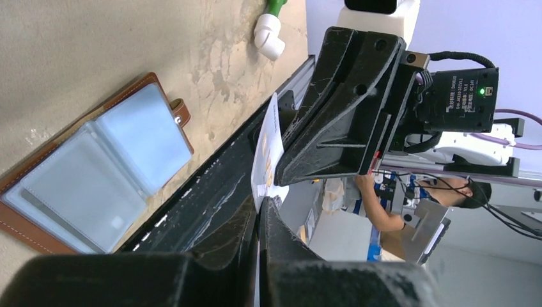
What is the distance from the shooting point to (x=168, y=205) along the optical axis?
312 millimetres

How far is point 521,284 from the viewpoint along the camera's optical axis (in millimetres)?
2834

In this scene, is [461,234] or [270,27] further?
[461,234]

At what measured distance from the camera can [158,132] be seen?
258 millimetres

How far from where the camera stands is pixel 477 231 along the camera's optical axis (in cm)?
302.0

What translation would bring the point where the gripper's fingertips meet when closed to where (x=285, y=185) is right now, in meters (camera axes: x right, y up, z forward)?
(0.014, 0.006, 0.019)

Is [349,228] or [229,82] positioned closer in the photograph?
[229,82]

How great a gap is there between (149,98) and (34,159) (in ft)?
0.31

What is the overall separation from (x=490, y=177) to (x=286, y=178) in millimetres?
456

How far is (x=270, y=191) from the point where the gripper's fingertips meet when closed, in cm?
1.0

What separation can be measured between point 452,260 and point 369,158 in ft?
12.36

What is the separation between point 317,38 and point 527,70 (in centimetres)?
45.0

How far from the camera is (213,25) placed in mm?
341

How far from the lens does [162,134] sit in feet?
0.86

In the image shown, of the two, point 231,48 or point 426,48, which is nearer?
point 231,48

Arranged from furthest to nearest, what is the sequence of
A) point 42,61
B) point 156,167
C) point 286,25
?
point 286,25 → point 156,167 → point 42,61

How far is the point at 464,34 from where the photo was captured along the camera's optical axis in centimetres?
57.1

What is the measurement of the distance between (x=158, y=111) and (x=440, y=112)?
0.25m

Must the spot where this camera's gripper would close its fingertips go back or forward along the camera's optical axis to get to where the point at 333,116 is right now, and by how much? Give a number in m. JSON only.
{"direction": "forward", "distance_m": 0.025}

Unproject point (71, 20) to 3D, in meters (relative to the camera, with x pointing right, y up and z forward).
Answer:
(-0.146, 0.097, 0.195)

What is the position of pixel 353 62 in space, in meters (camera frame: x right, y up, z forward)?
(0.055, 0.065, 0.191)

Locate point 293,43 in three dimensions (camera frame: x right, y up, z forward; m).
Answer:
(0.039, 0.248, 0.602)

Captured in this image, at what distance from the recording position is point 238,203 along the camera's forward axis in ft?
1.45

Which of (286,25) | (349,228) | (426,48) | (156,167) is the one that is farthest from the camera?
(349,228)

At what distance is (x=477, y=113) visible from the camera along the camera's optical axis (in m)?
0.23

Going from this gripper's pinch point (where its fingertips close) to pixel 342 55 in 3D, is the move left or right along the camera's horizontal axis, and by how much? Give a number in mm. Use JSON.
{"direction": "right", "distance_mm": 55}

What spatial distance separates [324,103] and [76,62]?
18.4 centimetres
